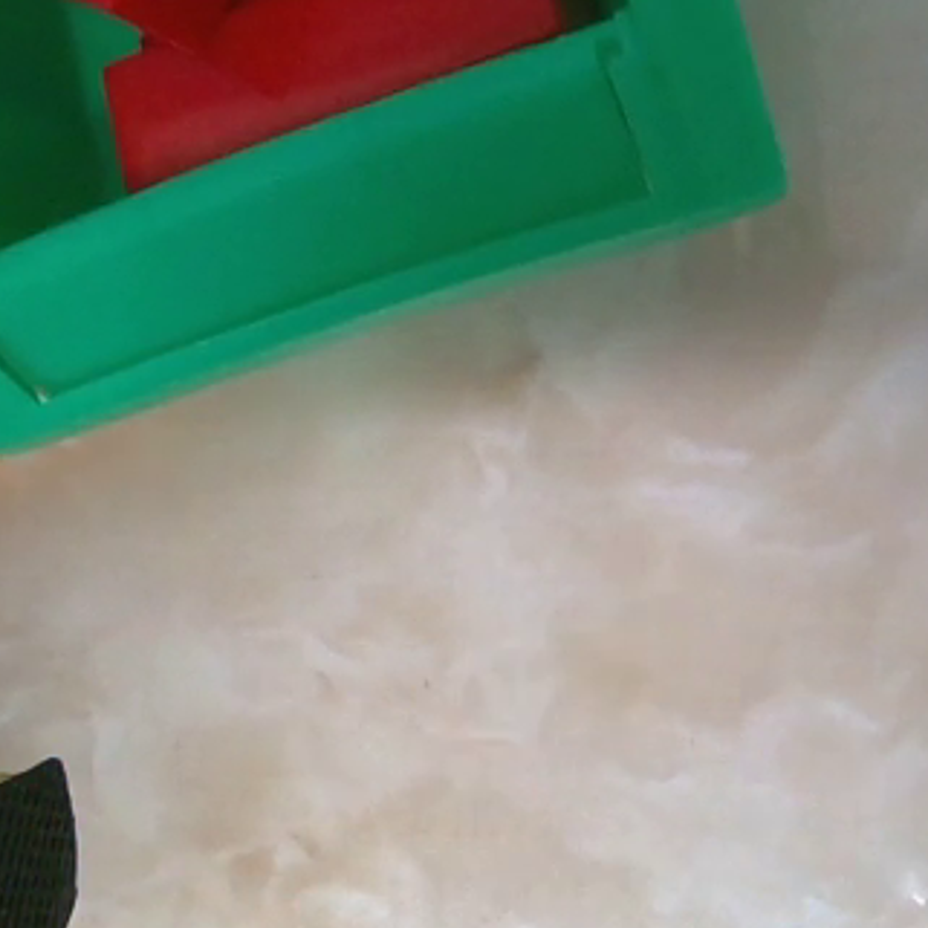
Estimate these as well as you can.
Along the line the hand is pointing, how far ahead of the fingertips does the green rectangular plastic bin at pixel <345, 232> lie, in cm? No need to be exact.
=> In the pointing direction, the distance still to close between the jaws and the green rectangular plastic bin at pixel <345, 232> is 7 centimeters.
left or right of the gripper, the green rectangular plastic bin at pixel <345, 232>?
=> The side of the gripper that the green rectangular plastic bin at pixel <345, 232> is on is the left.
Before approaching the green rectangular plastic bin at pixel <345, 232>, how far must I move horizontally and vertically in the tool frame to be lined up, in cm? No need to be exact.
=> To center the green rectangular plastic bin at pixel <345, 232> on the tool axis, the gripper moves 3 centimeters to the left and 3 centimeters up.
